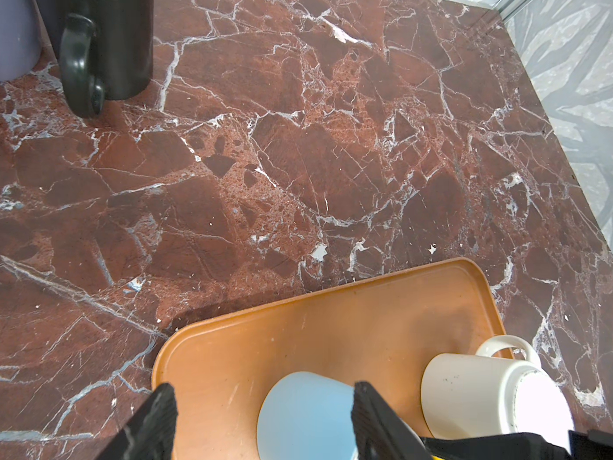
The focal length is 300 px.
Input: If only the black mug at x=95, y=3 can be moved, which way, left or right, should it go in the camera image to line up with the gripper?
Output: right
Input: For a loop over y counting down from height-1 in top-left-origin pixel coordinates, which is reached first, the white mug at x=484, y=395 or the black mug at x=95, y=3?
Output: the white mug
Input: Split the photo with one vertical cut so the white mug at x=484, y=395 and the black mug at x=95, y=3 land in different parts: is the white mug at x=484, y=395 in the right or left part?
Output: right
